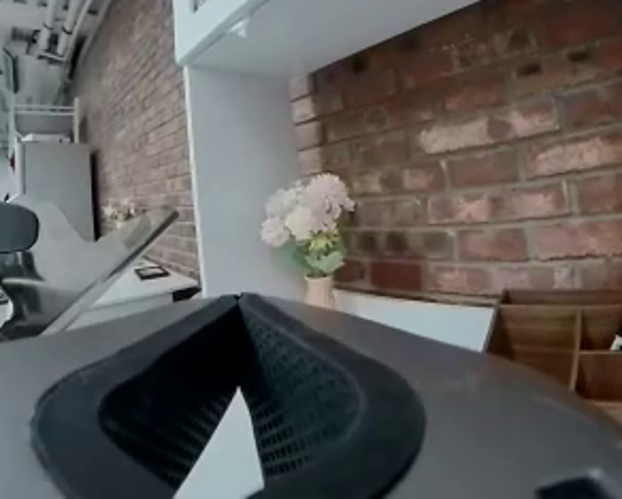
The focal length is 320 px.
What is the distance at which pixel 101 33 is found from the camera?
1750 mm

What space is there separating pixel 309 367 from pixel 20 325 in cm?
17.6

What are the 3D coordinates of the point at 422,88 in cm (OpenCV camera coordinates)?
(20.3, -26.0, 50.5)

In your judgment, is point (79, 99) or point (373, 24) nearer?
point (373, 24)

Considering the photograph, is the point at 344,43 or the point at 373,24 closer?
the point at 373,24

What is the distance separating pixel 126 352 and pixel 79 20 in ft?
9.346

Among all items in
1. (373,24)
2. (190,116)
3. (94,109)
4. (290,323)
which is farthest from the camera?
(94,109)

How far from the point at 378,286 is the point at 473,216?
23.1cm

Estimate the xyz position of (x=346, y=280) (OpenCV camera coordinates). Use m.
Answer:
(0.074, 0.066, 0.716)

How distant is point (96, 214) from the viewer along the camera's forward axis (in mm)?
2139

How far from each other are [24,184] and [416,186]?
2.389m

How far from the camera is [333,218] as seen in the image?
0.481 m

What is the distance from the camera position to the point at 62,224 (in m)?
0.162

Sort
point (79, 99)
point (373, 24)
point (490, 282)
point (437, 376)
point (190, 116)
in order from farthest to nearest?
point (79, 99), point (490, 282), point (190, 116), point (373, 24), point (437, 376)

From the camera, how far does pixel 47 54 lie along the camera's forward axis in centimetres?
203.1

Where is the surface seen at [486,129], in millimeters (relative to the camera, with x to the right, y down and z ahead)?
(280, -167, 464)

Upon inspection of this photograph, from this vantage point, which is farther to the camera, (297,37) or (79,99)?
(79,99)

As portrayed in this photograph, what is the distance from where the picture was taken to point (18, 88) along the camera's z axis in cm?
256.3

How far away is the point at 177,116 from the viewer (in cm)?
108.3

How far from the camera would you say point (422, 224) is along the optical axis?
57.7 centimetres

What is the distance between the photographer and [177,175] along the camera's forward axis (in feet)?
3.789

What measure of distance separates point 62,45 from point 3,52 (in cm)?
115.7

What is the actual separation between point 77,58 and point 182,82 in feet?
9.080
